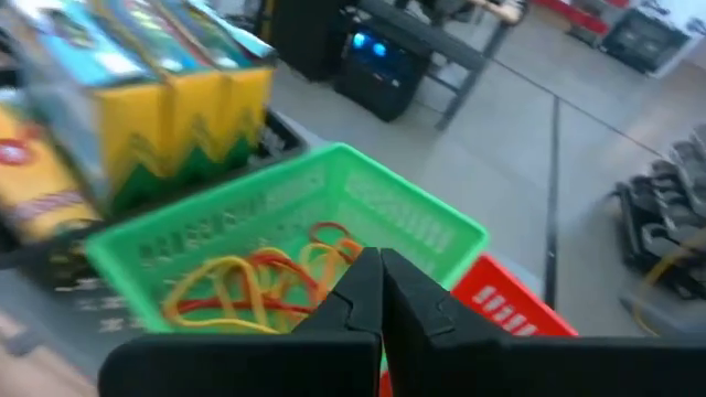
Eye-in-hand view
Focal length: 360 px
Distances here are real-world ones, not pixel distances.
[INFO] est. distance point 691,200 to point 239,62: 274 cm
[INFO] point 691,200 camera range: 204 cm
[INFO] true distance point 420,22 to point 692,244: 207 cm
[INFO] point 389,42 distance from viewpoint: 221 cm
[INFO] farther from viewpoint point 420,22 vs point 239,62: Point 420,22
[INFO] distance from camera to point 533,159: 281 cm
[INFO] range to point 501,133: 292 cm
